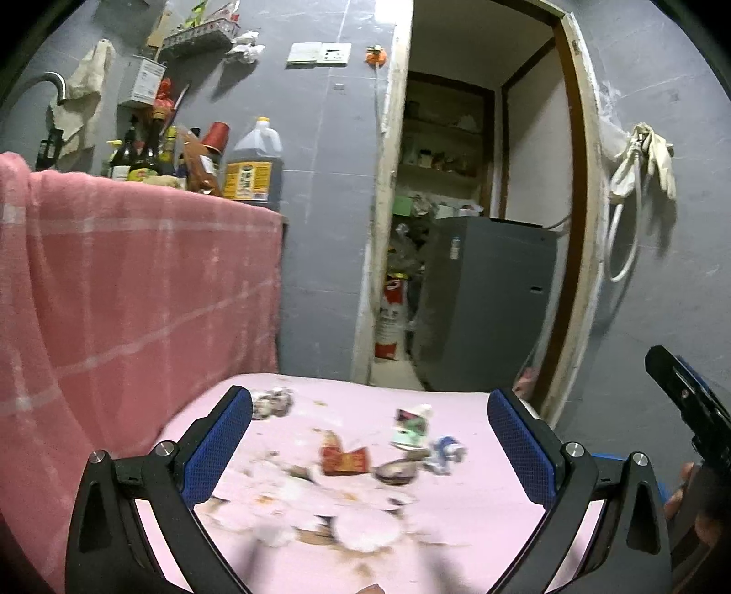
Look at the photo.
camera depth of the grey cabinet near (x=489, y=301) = 108.4 cm.
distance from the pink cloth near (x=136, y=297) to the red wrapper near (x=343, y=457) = 22.9 cm.
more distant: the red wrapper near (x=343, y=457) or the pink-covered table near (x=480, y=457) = The pink-covered table.
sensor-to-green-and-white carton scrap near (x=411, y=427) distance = 30.1 cm.
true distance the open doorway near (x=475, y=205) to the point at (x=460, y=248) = 97.7 cm.
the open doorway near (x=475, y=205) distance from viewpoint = 181.3 cm.
